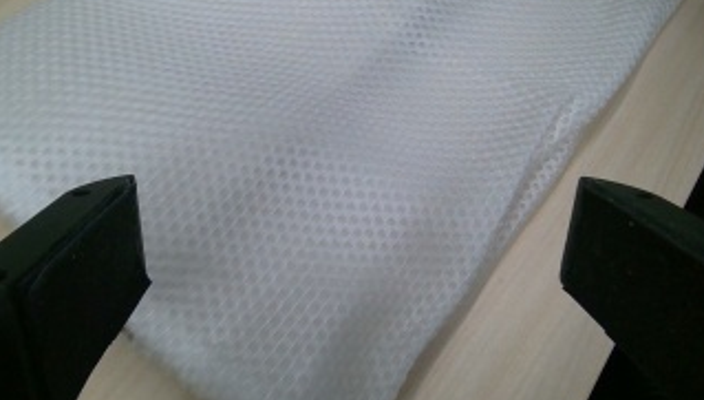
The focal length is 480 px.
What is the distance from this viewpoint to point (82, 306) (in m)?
0.07

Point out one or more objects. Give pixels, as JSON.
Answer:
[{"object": "white mesh cloth", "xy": [318, 153]}]

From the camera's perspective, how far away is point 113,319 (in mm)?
84

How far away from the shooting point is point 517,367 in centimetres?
16.7

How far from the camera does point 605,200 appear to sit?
0.09m

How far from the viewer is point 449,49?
0.670 feet

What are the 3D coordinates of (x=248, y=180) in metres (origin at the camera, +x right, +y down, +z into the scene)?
(-0.037, -0.007, 0.166)

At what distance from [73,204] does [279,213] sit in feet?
0.29

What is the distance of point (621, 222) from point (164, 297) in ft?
0.42

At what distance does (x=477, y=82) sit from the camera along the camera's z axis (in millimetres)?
201

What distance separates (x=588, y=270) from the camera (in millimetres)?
94

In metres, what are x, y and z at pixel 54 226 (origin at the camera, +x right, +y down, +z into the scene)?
(-0.048, 0.004, 0.073)

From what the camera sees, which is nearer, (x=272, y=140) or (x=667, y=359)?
(x=667, y=359)

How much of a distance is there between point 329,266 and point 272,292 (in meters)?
0.02

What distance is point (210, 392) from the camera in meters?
0.14

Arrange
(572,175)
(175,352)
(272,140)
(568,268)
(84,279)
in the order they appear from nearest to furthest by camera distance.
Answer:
(84,279) → (568,268) → (175,352) → (272,140) → (572,175)

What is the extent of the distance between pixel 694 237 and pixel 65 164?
0.17m

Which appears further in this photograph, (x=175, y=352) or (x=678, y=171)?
(x=678, y=171)
